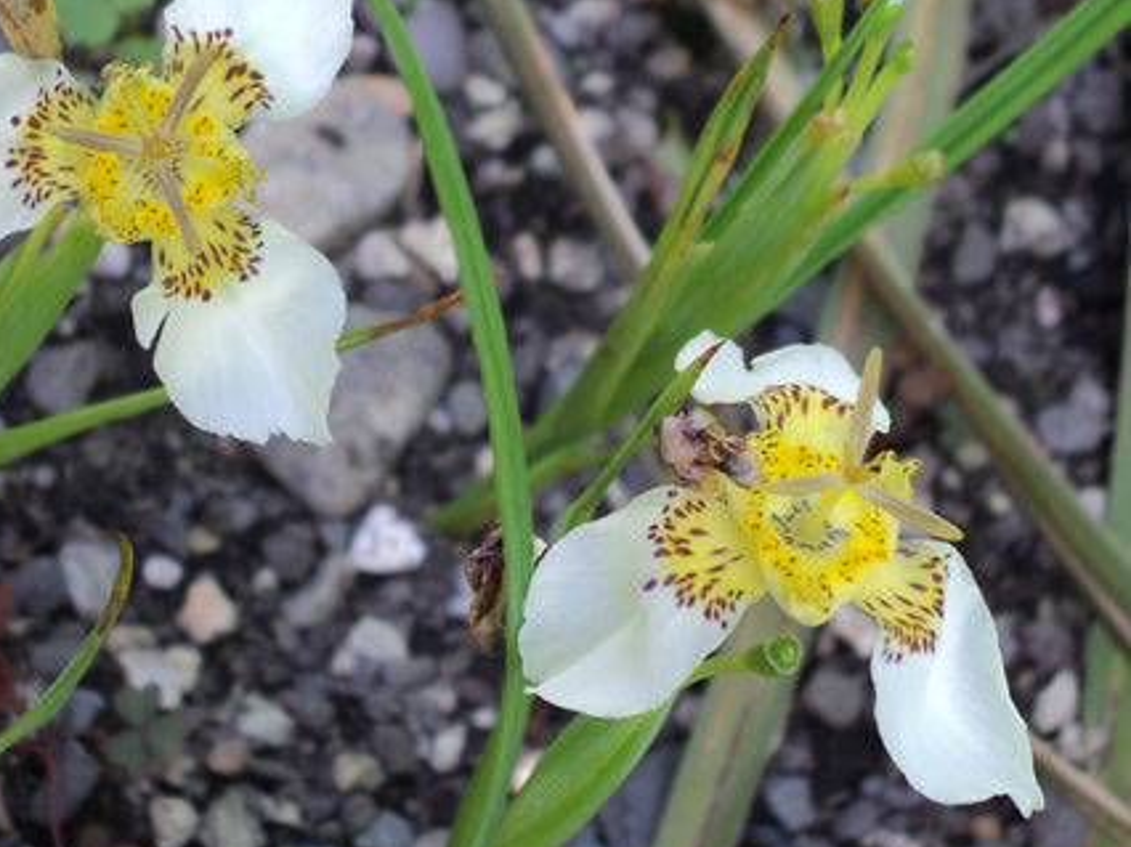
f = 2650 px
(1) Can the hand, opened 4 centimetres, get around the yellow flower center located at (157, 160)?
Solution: Yes
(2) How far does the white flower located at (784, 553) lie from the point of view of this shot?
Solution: Approximately 24.9 centimetres
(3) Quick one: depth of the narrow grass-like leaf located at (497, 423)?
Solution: Approximately 24.8 centimetres
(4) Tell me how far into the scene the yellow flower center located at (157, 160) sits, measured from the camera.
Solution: Approximately 25.5 centimetres
